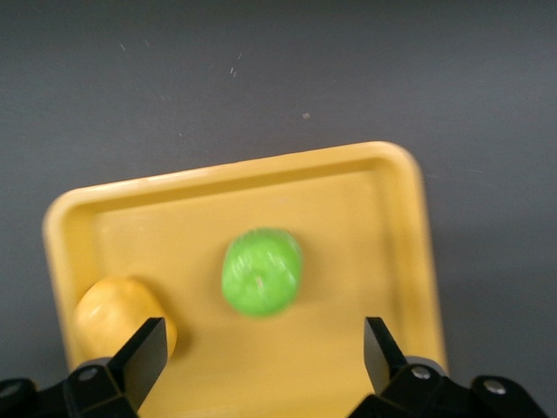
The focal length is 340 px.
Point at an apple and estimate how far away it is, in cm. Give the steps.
Pixel: (260, 271)
Endpoints: (223, 267), (301, 276)
Span in the image = √((301 − 223)² + (276 − 267)²) = 79 px
Physical span ≈ 6.1 cm
Distance from the camera = focal length × physical span ÷ span in the image = 340 × 6.1 ÷ 79 = 26.3 cm
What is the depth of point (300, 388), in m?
0.340
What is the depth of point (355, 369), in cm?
34.2
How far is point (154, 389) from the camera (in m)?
0.337
